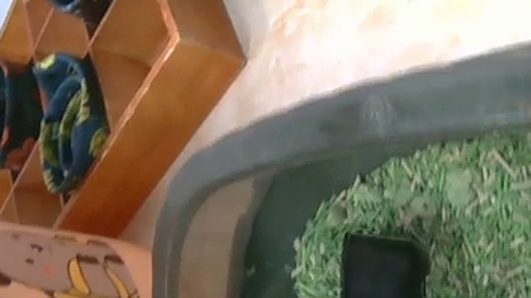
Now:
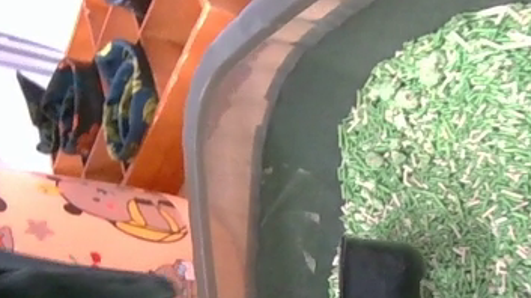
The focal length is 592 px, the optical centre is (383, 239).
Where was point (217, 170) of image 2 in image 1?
[195, 297]
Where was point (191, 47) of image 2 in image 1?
[154, 79]
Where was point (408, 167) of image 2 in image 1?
hidden
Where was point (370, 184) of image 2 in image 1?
hidden
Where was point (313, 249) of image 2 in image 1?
out of view
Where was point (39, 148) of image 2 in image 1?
out of view
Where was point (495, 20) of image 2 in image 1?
out of view
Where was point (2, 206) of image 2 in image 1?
out of view
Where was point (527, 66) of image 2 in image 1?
out of view
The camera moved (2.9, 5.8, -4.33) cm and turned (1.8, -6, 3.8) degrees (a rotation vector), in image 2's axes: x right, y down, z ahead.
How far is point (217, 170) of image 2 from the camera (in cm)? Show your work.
Match in image 1: (195, 297)
Lens distortion: small
With the camera's turn undone = (195, 297) rotated by (-1.8, 6, -3.8) degrees = (265, 324)
Parallax in y = 324 - 170 = 154 px
Pixels from centre = 324 - 239 = 85 px
Depth = (focal length * move down - pixels from centre * move ahead) / parallax = (592 * 5.8 - 85 * (-4.33)) / 154 = (3433.6 - (-368.05)) / 154 = 3801.65 / 154 = 24.7 cm
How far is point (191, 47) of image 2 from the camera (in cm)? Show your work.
Match in image 1: (154, 79)
Lens distortion: small
With the camera's turn undone = (154, 79) rotated by (-1.8, 6, -3.8) degrees = (215, 117)
Parallax in y = 117 - 47 = 70 px
Pixels from centre = 117 - 239 = -122 px
Depth = (focal length * move down - pixels from centre * move ahead) / parallax = (592 * 5.8 - (-122) * (-4.33)) / 70 = (3433.6 - 528.26) / 70 = 2905.34 / 70 = 41.5 cm
